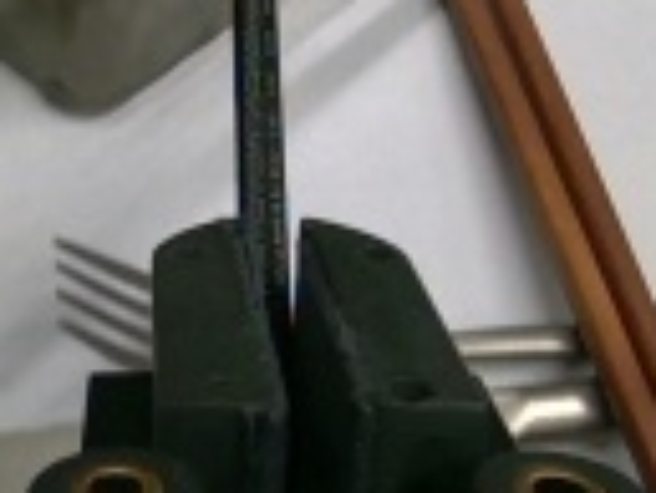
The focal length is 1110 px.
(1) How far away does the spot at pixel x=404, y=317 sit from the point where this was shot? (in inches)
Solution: Approx. 3.5 inches.
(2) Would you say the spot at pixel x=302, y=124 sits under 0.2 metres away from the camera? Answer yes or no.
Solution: No.
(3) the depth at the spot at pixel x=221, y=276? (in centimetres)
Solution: Approx. 9.5 centimetres.
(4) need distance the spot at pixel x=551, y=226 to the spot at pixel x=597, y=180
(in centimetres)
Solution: Approx. 1.7 centimetres.
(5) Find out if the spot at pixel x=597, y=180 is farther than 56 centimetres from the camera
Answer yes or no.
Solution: No.
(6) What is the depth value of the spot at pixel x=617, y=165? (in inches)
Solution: Approx. 10.0 inches.
